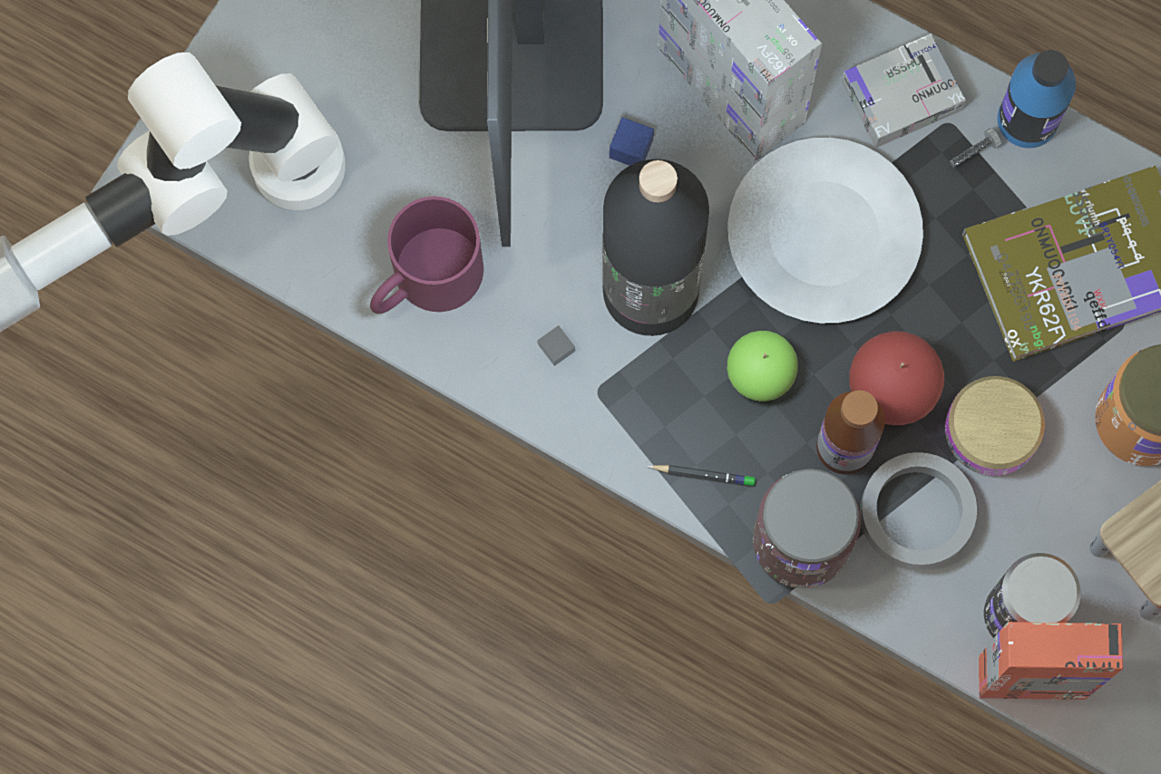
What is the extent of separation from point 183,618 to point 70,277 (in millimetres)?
463

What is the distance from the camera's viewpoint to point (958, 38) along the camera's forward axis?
11.502ft

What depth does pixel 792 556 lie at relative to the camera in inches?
90.71

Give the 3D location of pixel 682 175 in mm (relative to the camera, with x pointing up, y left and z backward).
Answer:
(173, -84, -2231)

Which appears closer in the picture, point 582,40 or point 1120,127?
point 582,40

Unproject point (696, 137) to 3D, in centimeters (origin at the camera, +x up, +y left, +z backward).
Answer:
(23.1, -10.7, -251.6)

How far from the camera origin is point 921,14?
3514mm

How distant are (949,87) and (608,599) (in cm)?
103.1

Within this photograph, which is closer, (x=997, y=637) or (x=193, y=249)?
(x=997, y=637)

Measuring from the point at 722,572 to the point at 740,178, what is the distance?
0.927 m

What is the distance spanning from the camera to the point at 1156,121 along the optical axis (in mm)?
3475

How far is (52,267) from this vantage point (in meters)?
2.277

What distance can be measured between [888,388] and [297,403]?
3.893 ft

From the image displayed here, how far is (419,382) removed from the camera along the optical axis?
8.089ft

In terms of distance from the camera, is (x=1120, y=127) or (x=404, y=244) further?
(x=1120, y=127)

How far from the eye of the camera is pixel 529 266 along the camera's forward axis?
2485mm

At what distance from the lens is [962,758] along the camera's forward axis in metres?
3.273
